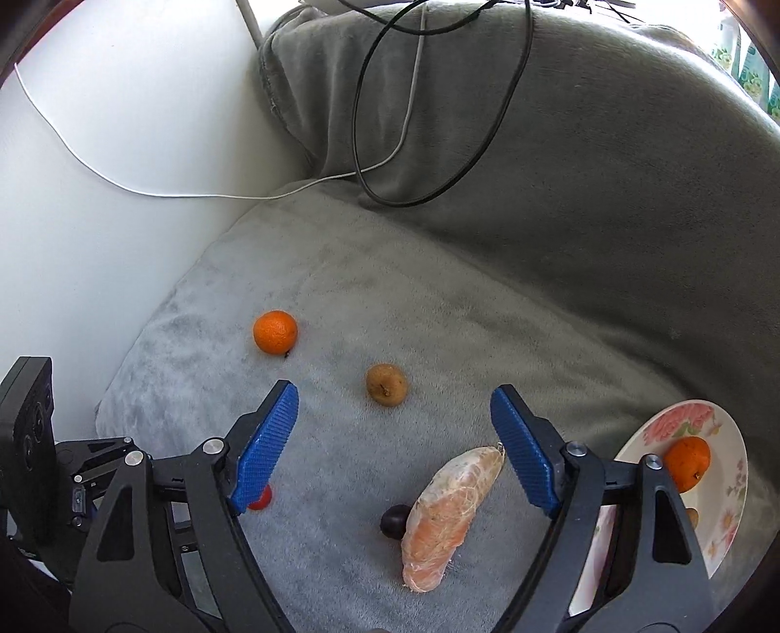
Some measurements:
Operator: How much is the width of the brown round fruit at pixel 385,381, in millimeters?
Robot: about 27 millimeters
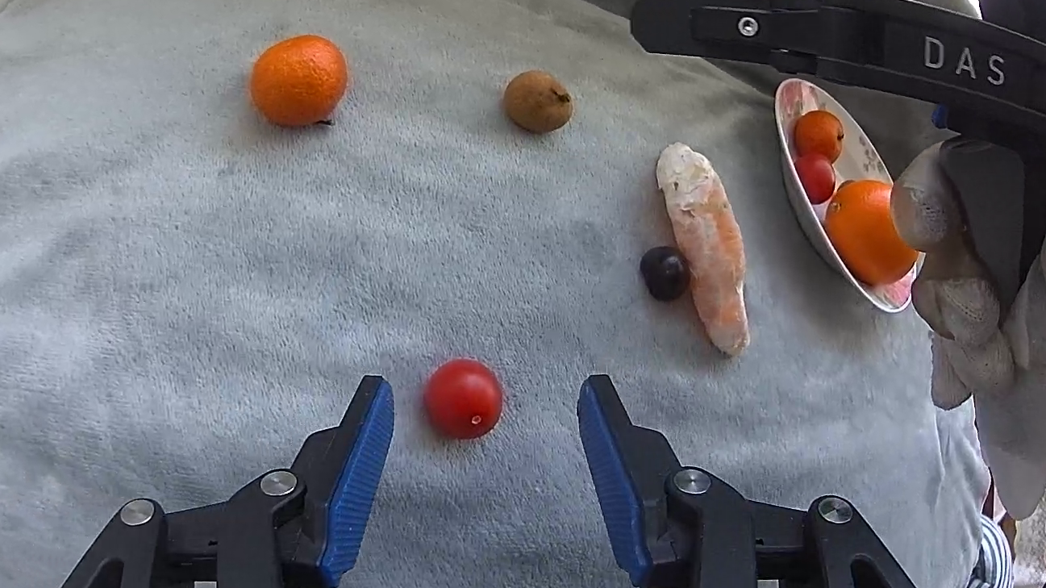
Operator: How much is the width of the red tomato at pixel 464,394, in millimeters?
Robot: about 24 millimeters
